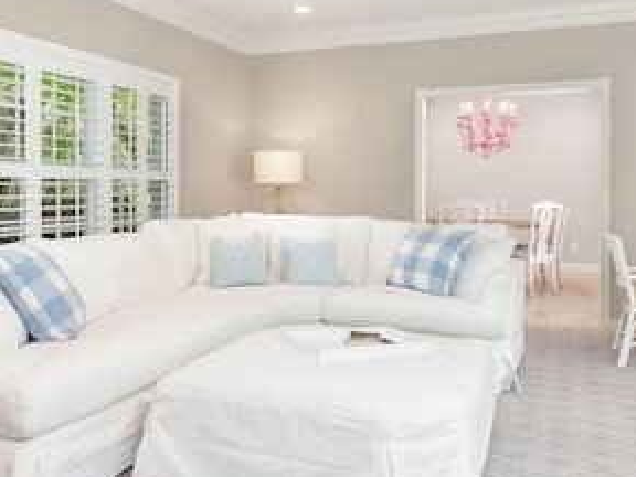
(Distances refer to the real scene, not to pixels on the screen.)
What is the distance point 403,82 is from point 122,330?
3.81 m

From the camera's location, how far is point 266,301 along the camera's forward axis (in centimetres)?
385

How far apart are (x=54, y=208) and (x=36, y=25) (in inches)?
43.7

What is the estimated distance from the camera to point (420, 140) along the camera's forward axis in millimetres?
5893

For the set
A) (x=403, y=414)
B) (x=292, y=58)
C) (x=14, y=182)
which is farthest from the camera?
(x=292, y=58)

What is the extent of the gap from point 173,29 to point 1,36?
178cm

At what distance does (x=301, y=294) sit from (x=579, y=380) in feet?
5.62

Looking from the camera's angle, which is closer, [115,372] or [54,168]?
[115,372]

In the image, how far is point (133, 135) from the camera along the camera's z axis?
185 inches

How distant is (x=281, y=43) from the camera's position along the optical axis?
242 inches

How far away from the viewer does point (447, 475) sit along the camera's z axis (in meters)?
2.29

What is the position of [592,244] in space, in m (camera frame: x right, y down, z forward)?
(3.70, 0.05, 9.21)

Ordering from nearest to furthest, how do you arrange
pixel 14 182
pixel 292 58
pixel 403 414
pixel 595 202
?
1. pixel 403 414
2. pixel 14 182
3. pixel 292 58
4. pixel 595 202

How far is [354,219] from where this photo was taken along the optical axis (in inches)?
190

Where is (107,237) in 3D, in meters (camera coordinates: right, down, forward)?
(-1.20, -0.01, 3.69)

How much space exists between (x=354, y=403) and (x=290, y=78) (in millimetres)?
4486

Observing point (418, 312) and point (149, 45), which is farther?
point (149, 45)

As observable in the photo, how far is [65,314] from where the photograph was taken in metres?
2.85

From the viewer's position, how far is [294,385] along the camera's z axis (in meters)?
2.40

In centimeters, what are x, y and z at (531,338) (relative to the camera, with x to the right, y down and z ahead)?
(162, 76, 522)

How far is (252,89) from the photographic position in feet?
20.8

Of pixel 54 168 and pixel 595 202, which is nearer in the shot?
pixel 54 168

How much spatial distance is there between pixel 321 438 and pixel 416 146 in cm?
403
